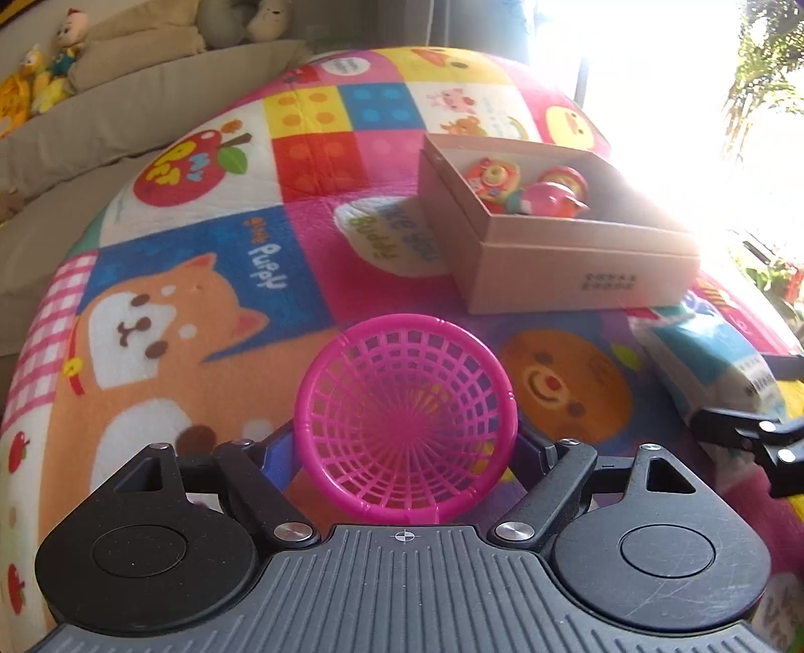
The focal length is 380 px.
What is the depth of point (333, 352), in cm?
12.2
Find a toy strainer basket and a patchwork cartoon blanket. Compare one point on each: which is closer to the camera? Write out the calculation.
Toy strainer basket: at (406, 416), depth ≈ 12.2 cm
Patchwork cartoon blanket: at (277, 227), depth ≈ 30.9 cm
Compare the depths: 12.2 < 30.9
Answer: toy strainer basket
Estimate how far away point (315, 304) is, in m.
0.234
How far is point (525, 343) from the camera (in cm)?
21.6
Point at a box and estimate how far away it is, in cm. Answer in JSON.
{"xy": [621, 257], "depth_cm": 21.1}
